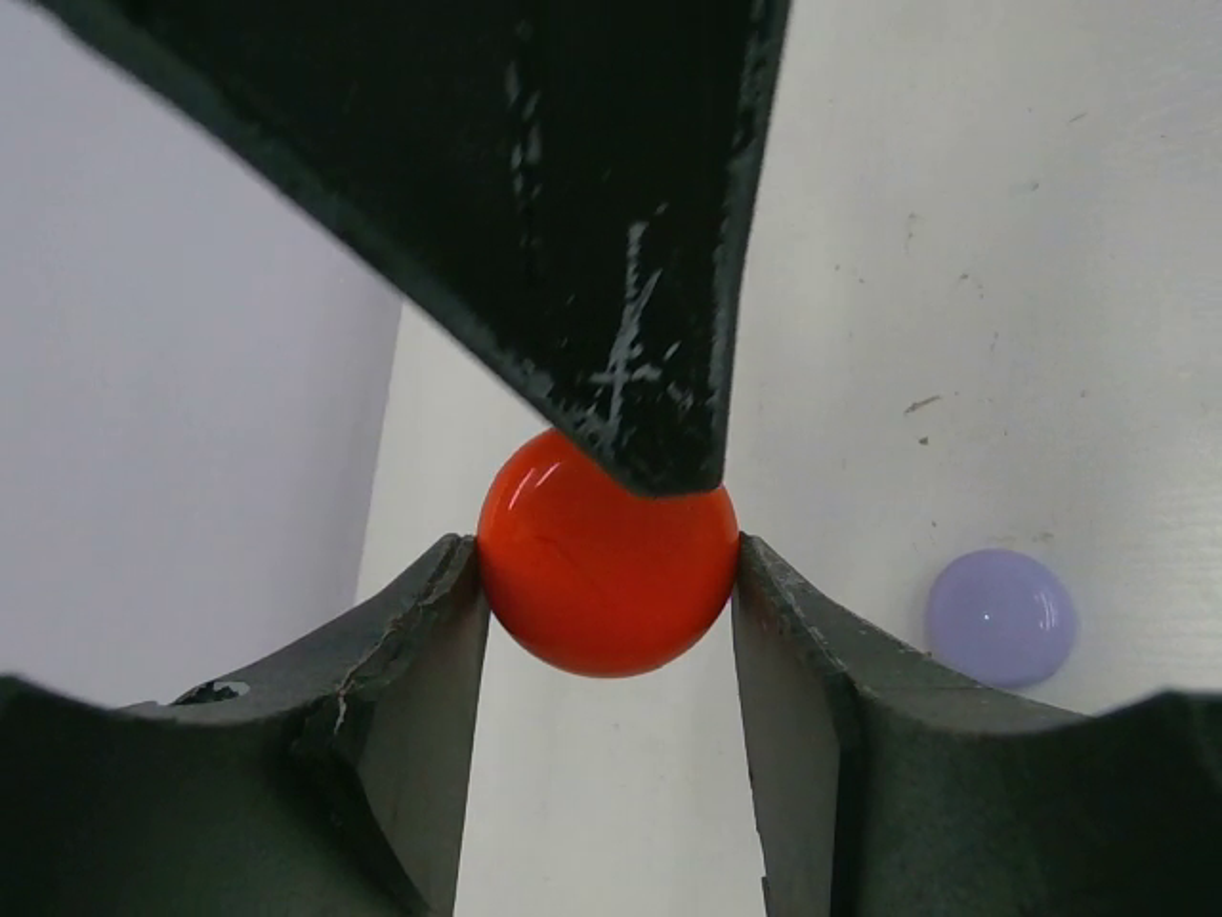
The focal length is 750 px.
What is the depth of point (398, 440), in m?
0.625
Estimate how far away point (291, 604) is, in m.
0.601
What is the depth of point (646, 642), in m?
0.135
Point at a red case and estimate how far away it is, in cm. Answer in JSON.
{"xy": [610, 554], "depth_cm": 13.2}
